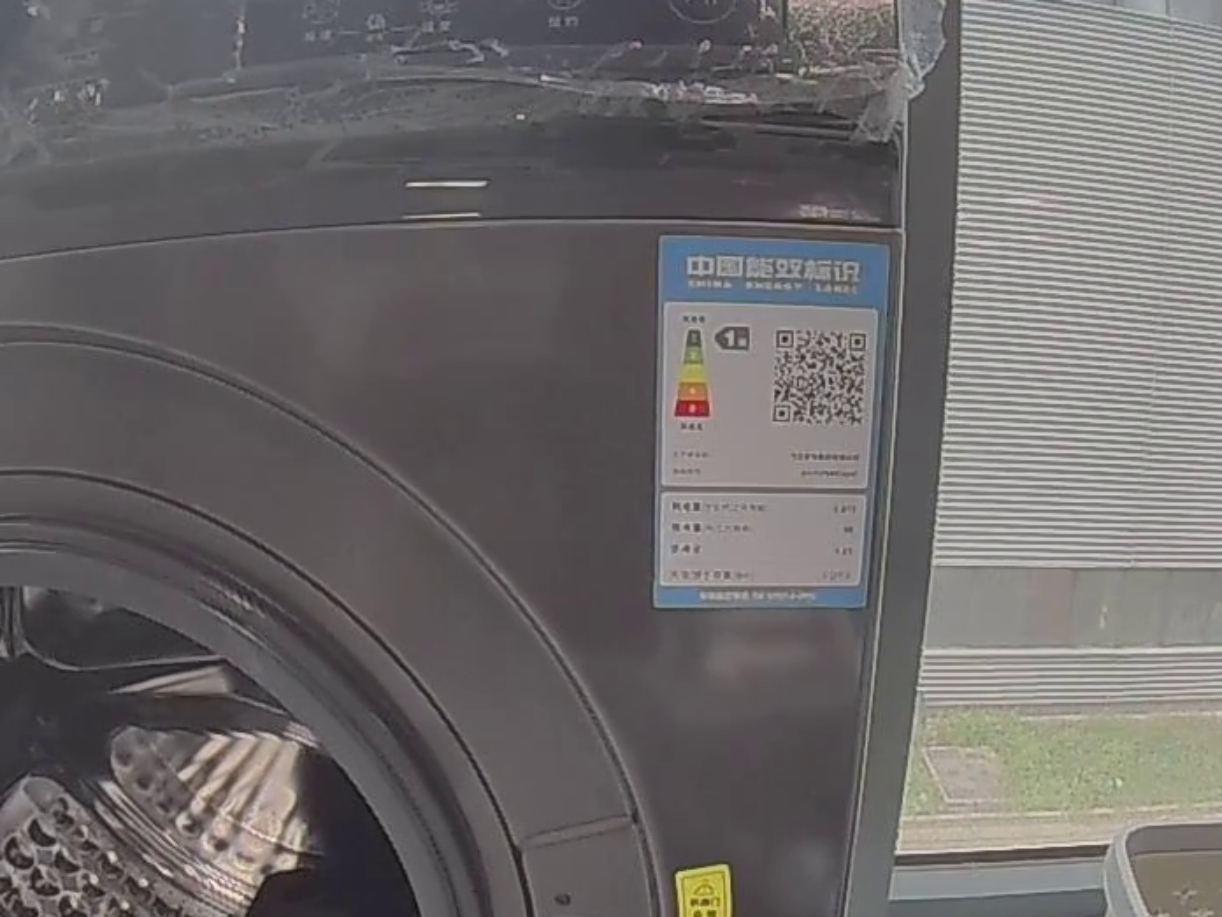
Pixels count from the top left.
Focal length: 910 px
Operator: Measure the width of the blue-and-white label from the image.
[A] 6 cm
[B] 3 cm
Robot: A
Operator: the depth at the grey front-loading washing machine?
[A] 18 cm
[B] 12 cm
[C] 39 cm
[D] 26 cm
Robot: D
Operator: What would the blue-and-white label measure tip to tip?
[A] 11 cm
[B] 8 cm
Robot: A
